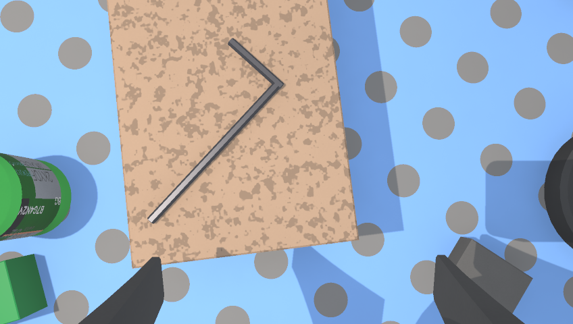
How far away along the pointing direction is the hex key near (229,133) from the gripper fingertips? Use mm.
54 millimetres
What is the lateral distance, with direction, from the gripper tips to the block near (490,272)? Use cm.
right: 11.8 centimetres
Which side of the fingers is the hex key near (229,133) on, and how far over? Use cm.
left: 2.9 centimetres
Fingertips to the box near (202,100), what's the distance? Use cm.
9.1 centimetres
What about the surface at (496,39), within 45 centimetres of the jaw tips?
yes
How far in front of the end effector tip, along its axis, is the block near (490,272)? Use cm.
11.4 centimetres
